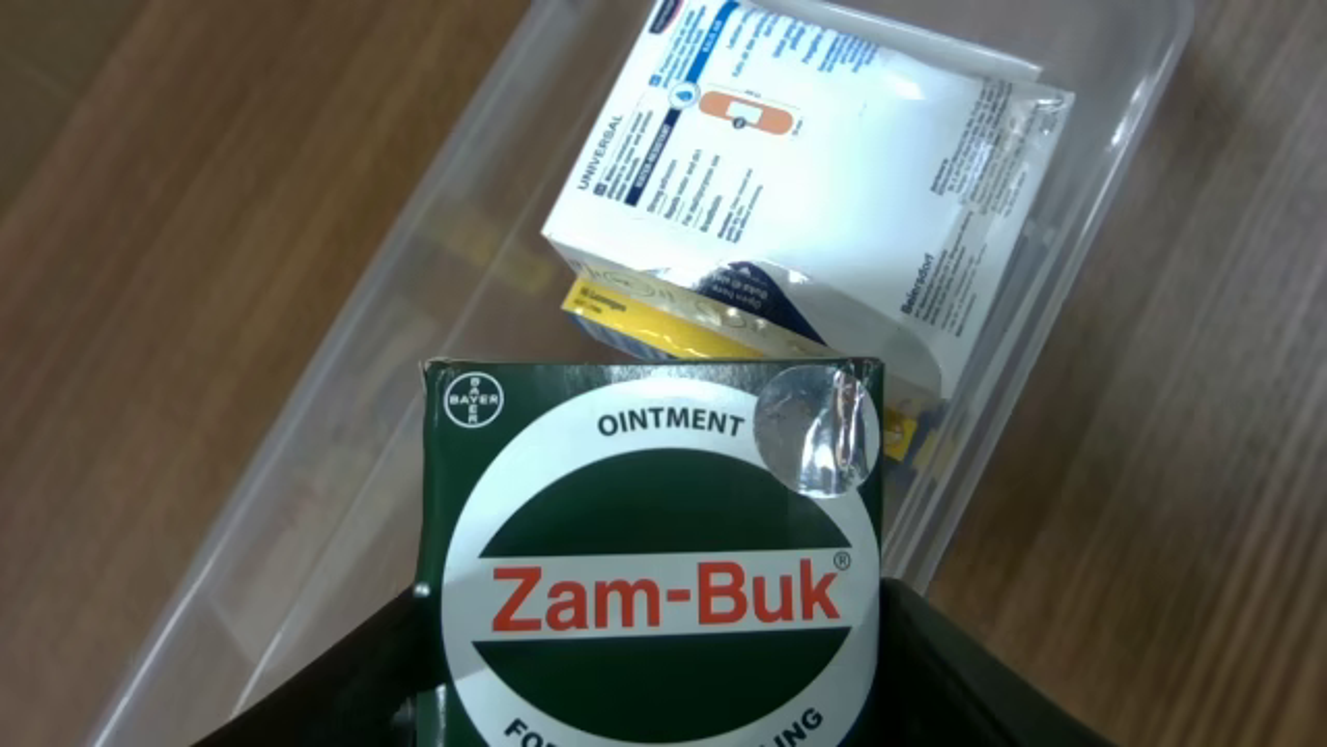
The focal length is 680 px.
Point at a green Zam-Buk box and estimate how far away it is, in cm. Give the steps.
Position in the image: (652, 542)
Edges: (421, 552), (878, 552)
Size in the image = 878 - 421 = 457 px
Actual size ≈ 5.7 cm
Distance from the camera = focal length × actual size / size in the image = 680 × 5.7 / 457 = 8.5 cm
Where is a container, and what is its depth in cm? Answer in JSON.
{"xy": [305, 557], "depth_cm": 25.0}
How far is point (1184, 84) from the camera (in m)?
0.219
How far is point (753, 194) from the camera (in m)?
0.158
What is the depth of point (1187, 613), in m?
0.185
